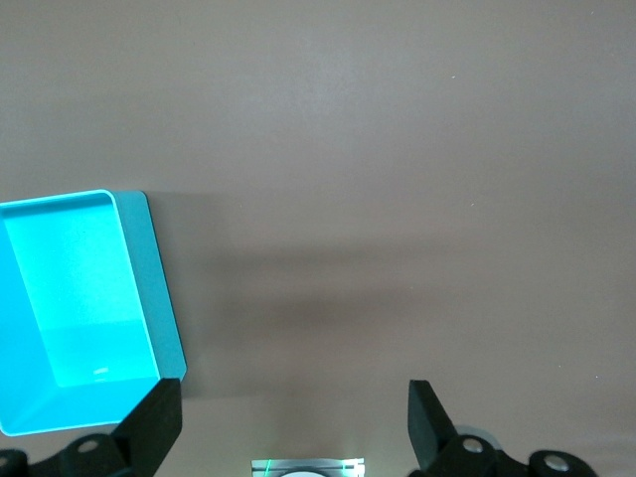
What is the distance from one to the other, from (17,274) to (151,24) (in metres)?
0.425

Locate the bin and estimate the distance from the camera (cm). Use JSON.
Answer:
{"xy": [150, 289], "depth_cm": 53.6}

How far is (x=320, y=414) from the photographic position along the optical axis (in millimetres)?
648

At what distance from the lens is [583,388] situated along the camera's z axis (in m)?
0.631

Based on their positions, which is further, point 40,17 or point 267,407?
point 267,407

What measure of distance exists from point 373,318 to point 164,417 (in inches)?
19.53

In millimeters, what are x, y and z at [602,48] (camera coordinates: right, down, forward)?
(380, -263, 517)

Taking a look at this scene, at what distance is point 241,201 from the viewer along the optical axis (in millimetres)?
568

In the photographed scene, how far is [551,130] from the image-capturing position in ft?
1.775

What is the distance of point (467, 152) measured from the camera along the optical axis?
549mm

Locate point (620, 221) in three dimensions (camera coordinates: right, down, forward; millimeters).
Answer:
(446, -32, 569)

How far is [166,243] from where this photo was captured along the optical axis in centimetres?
58.4

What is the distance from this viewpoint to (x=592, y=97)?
1.741 feet

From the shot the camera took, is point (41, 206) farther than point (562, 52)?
Yes

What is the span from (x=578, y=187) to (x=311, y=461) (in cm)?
61.9

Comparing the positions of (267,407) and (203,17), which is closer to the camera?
(203,17)

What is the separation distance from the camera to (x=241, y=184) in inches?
22.15

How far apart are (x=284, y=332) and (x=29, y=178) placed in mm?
445
